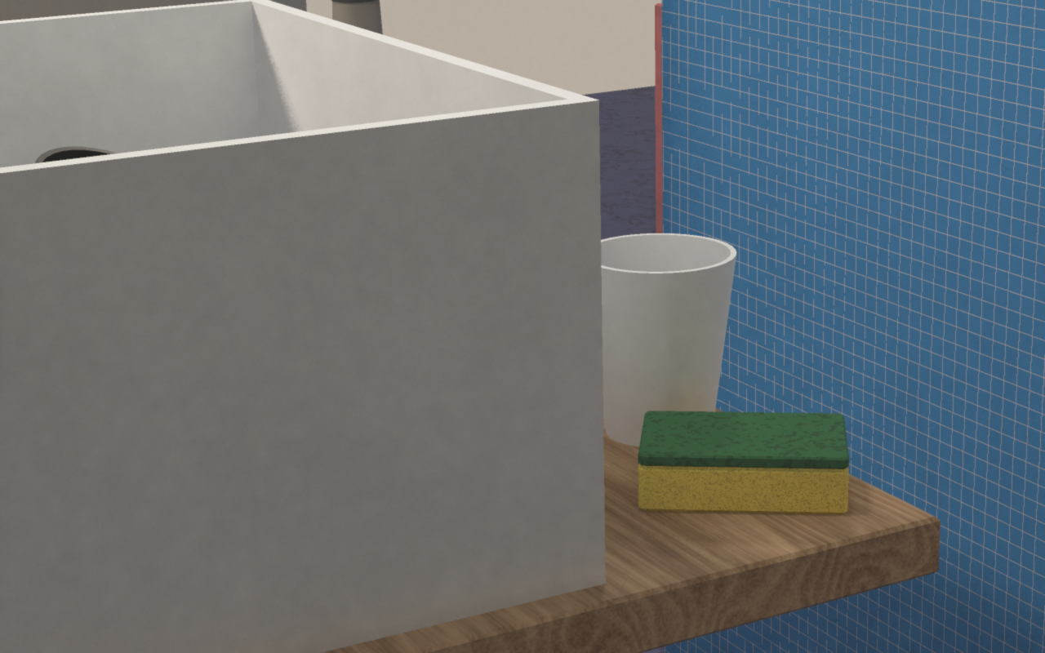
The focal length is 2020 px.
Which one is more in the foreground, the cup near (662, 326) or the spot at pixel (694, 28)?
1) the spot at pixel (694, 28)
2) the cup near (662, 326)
2
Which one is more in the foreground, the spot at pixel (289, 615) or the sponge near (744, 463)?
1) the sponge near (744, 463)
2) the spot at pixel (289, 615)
2
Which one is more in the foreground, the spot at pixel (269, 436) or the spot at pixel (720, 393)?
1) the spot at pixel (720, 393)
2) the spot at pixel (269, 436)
2
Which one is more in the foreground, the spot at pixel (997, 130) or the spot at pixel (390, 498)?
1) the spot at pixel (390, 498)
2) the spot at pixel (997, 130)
1
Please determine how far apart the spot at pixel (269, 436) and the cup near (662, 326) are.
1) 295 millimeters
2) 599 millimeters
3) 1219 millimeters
1
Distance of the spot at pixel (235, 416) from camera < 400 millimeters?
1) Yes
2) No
2
